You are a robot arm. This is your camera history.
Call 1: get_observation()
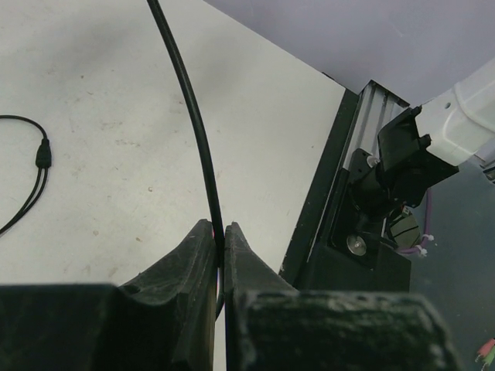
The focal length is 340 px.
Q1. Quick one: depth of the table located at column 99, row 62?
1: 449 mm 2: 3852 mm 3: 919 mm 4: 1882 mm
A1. 1

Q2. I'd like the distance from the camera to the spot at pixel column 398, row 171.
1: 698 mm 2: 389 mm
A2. 2

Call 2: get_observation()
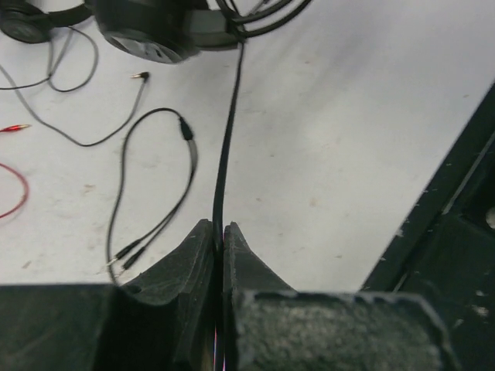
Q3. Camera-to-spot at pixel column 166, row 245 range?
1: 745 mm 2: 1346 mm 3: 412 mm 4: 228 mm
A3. 3

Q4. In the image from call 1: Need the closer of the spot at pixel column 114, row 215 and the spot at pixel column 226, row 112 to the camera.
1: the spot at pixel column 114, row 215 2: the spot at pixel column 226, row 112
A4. 1

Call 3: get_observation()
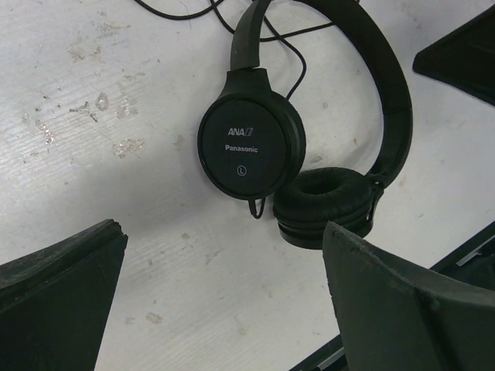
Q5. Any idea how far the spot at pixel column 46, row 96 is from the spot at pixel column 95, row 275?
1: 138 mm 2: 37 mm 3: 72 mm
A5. 1

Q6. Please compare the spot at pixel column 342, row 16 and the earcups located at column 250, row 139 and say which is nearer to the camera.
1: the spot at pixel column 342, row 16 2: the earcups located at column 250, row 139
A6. 2

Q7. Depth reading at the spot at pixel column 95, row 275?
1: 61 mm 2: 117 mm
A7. 2

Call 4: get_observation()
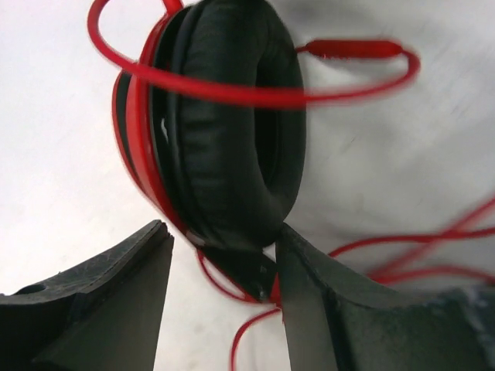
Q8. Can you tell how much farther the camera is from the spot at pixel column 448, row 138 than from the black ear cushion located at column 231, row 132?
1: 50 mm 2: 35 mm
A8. 1

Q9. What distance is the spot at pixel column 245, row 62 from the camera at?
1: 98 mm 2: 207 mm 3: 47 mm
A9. 1

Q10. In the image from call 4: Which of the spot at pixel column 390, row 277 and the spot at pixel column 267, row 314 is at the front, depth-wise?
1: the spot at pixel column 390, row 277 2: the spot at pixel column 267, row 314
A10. 1

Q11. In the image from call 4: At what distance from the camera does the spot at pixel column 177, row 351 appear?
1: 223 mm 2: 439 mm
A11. 1

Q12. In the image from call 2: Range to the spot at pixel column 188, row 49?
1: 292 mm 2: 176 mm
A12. 1

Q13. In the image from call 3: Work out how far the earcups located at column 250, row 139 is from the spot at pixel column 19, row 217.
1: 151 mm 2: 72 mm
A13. 1

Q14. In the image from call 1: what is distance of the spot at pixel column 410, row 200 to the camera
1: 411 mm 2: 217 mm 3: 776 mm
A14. 1

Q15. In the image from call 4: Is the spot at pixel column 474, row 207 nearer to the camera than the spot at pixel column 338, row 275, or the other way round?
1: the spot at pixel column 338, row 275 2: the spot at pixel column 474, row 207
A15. 1

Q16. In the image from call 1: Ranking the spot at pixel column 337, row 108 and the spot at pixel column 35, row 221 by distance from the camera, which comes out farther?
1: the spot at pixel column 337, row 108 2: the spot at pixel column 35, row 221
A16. 1

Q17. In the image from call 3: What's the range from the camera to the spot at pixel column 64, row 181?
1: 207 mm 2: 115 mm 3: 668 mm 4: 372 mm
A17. 1

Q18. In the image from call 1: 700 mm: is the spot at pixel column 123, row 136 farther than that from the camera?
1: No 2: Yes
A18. 1

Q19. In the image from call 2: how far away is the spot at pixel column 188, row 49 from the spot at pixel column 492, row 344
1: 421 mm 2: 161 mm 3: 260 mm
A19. 1

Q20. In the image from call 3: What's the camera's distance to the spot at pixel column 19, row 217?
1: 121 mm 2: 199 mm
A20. 2

